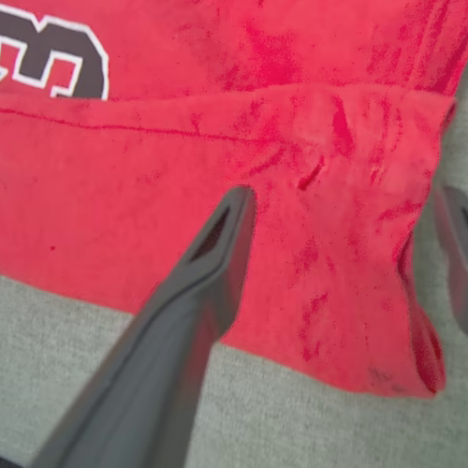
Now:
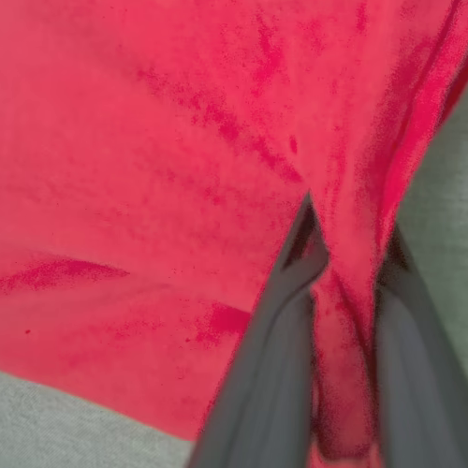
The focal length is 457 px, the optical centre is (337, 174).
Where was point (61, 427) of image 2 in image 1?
[67, 336]
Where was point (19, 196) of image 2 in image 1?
[90, 103]
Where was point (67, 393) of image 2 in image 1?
[84, 299]
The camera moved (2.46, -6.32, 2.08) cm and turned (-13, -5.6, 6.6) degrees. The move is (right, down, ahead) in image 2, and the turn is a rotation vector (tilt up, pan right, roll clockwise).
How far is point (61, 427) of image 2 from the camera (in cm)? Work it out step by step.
Match in image 1: (67, 336)
Lens distortion: too large to triangulate
Estimated depth ≈ 16.4 cm
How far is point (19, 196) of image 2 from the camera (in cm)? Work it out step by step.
Match in image 1: (90, 103)
Lens distortion: too large to triangulate
Estimated depth ≈ 15.1 cm
